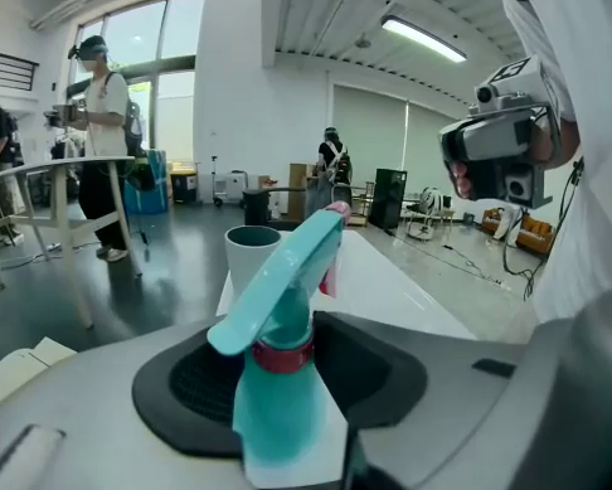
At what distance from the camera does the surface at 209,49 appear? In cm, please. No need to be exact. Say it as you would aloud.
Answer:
one hundred ninety centimetres
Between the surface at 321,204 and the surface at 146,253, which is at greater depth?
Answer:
the surface at 321,204
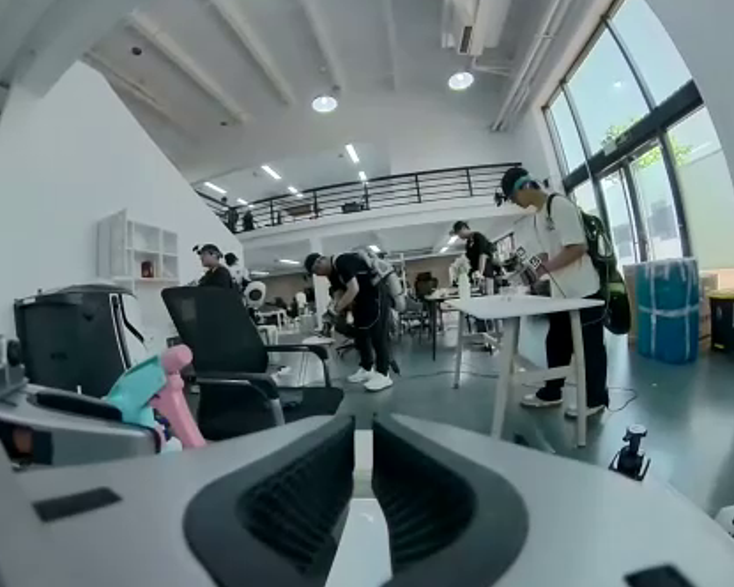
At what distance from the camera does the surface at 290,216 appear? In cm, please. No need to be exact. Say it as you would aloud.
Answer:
six hundred eighty-six centimetres
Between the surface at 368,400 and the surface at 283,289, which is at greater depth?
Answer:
the surface at 283,289
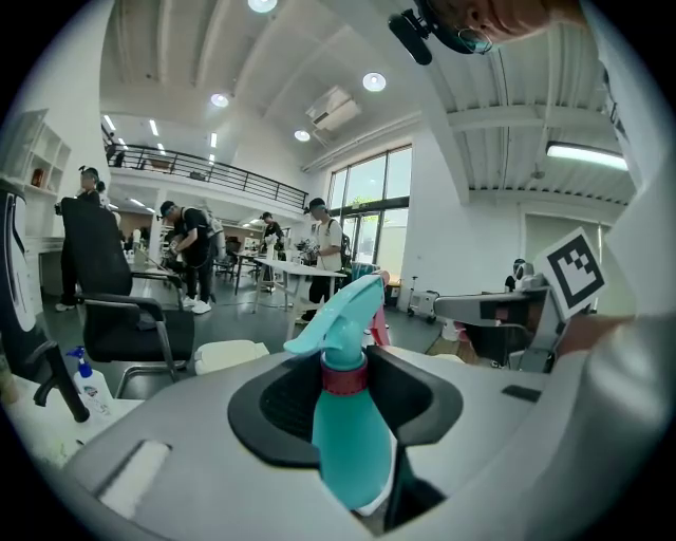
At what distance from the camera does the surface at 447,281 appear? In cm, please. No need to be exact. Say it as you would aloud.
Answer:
two hundred seventy-nine centimetres
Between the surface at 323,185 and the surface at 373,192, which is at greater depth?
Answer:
the surface at 323,185
